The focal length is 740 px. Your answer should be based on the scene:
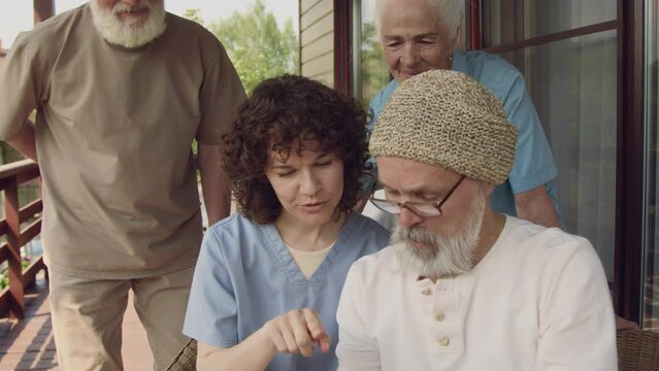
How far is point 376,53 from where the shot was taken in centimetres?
571

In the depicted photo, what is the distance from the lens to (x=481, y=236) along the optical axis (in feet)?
4.65

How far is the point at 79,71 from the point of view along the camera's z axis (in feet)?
7.64

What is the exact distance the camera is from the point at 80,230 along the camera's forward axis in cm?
240

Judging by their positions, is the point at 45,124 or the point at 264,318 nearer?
the point at 264,318

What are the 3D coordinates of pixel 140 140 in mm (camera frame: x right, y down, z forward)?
(-594, -141, 2336)

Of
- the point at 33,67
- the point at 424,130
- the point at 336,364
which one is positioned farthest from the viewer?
the point at 33,67

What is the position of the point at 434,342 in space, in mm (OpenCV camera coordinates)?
(197, 295, 1390)

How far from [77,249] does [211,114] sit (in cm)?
62

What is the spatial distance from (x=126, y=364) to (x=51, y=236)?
5.30ft

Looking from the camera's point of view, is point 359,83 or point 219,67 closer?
point 219,67

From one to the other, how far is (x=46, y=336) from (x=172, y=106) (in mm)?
2812

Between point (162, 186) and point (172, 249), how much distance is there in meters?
0.22

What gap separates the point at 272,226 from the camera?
1780 mm

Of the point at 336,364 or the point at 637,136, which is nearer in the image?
the point at 336,364

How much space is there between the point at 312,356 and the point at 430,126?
65 cm

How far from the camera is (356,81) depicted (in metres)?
6.42

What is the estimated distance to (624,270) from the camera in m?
2.52

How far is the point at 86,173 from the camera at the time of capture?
7.68 ft

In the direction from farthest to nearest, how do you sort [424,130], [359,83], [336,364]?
[359,83], [336,364], [424,130]

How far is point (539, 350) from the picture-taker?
4.26 feet

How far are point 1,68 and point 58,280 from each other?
27.8 inches

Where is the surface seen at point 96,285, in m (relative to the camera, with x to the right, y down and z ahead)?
(-0.76, 0.33, 2.43)
